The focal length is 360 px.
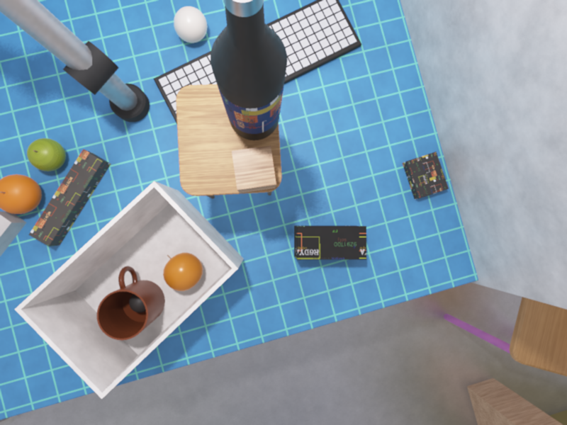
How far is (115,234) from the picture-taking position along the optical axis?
64.4 cm

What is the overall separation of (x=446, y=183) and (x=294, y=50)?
432 millimetres

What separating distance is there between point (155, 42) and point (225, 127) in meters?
0.381

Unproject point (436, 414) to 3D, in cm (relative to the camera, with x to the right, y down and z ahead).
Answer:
(67.5, 89.4, 159.4)

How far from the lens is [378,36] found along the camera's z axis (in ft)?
2.622

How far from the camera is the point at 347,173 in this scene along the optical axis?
2.577 feet

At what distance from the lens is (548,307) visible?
116.1 cm

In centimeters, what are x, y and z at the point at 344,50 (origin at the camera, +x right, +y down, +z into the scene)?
(13.1, -35.0, 77.9)

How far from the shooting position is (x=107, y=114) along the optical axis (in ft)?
2.499

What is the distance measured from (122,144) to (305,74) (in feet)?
1.381

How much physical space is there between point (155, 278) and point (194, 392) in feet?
3.328

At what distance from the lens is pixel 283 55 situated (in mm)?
350

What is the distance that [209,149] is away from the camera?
53.7cm

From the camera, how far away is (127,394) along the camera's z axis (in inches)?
60.06

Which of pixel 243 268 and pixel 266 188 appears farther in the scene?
pixel 243 268

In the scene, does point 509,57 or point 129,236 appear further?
point 129,236

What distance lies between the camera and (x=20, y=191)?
2.243 ft

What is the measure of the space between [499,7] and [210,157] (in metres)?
0.485

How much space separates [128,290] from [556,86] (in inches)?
28.62

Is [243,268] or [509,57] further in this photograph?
[243,268]

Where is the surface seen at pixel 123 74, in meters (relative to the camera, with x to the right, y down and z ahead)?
(-0.340, -0.293, 0.766)
